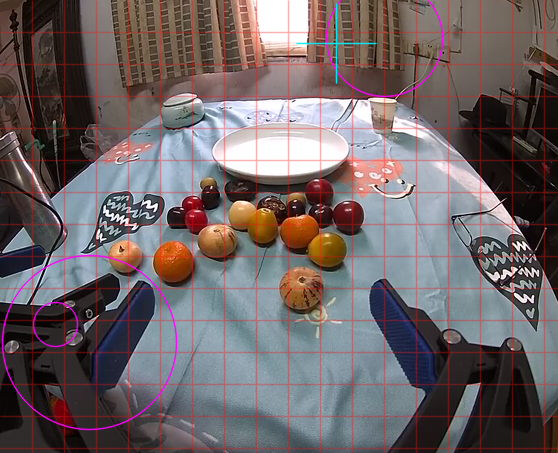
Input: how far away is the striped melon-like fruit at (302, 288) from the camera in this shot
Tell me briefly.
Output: About 23.1 centimetres from the camera.
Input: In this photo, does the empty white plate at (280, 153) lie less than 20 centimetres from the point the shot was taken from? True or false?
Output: false
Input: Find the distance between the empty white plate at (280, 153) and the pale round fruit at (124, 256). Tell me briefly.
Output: Estimated: 35.1 centimetres.
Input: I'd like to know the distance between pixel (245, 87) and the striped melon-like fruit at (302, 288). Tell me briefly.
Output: approx 130.0 centimetres
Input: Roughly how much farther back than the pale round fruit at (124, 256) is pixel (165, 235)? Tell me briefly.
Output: 6.5 centimetres farther.
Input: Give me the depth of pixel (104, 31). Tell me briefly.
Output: Its depth is about 98.6 centimetres.
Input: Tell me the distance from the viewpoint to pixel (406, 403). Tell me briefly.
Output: Close to 15.4 centimetres.
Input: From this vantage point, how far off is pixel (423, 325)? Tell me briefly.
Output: Maybe 7.6 centimetres.
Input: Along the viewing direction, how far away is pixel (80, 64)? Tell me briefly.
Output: Somewhere near 107.5 centimetres.
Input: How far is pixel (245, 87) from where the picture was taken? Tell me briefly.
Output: 123.8 centimetres or so.
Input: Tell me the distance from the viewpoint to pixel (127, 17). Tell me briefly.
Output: 91.5 centimetres or so.
